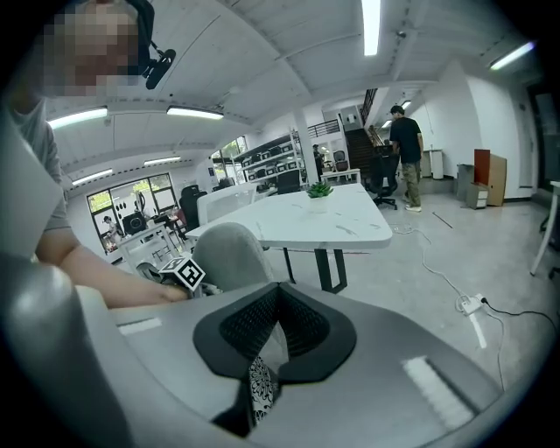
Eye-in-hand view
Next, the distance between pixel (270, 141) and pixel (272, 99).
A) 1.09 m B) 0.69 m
A
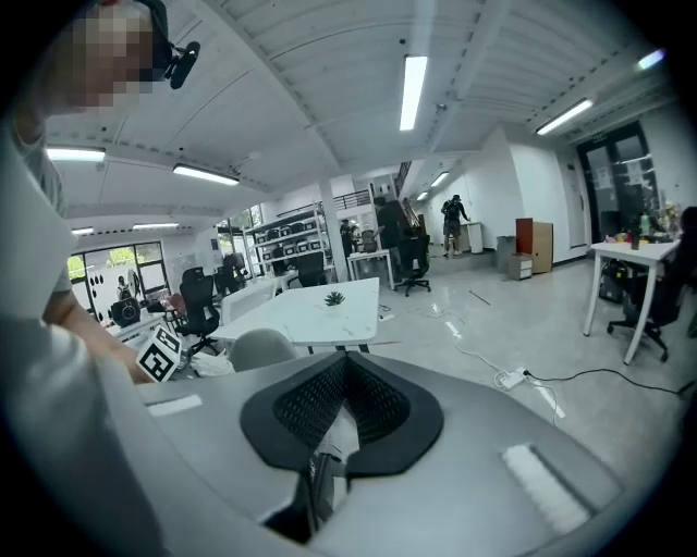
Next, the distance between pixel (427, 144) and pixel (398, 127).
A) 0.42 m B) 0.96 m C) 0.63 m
B
